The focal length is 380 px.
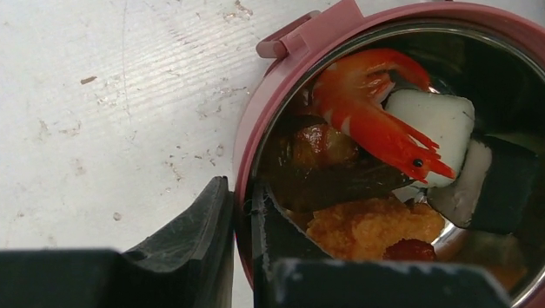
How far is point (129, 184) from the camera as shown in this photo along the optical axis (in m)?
0.29

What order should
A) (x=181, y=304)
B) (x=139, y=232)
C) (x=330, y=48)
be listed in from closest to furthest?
(x=181, y=304)
(x=330, y=48)
(x=139, y=232)

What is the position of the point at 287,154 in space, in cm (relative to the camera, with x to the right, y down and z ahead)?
(0.6, 0.0, 16.6)

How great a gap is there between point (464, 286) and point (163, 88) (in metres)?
0.27

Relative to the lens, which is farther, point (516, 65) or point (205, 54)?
point (205, 54)

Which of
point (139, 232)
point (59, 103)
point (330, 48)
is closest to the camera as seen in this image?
point (330, 48)

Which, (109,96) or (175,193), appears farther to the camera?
(175,193)

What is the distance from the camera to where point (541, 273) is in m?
0.16

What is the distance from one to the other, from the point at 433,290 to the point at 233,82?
264mm

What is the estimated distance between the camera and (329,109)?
0.16 meters

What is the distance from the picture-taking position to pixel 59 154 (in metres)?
0.29

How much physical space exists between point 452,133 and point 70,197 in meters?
0.28

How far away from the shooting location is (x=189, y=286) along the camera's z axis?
0.174 feet

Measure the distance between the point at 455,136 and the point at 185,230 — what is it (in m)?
0.11

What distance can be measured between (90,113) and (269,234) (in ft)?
0.80

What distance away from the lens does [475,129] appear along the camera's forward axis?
0.17 meters

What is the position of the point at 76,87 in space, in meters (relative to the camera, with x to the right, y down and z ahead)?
(-0.149, -0.051, 0.276)

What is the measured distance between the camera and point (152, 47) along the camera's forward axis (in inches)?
10.78

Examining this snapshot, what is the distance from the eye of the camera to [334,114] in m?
0.16

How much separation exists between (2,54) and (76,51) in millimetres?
55

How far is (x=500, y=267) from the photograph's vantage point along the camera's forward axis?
0.538ft

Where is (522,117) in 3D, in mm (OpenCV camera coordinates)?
(102, -15, 156)

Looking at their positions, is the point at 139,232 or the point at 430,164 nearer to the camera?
the point at 430,164
